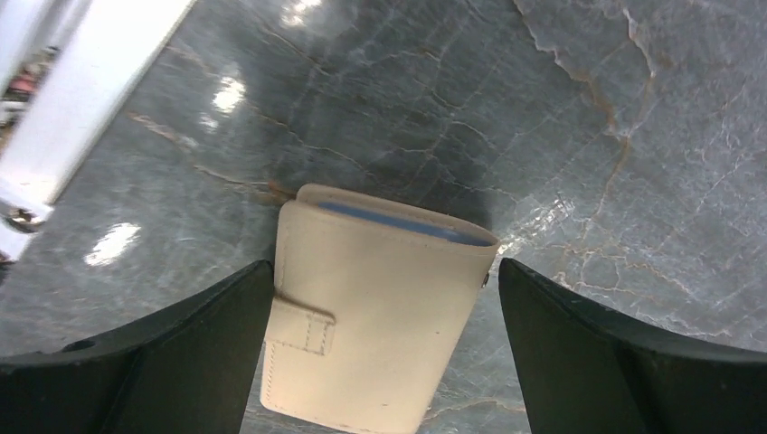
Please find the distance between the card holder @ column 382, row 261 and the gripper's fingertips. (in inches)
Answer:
around 0.6in
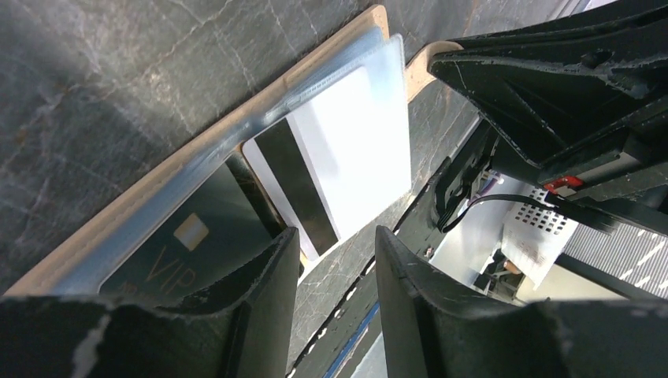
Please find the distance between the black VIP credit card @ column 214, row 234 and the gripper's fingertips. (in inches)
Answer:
around 2.0in
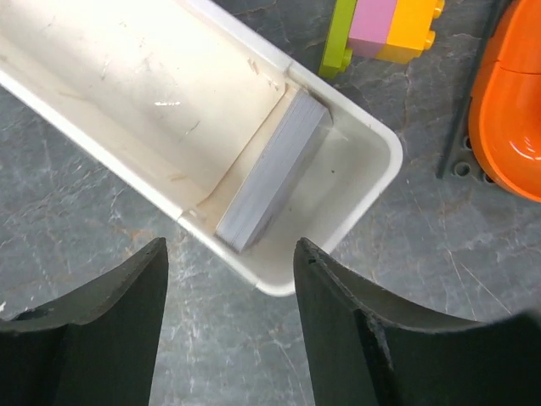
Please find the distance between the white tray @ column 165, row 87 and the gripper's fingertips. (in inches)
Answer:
around 5.3in
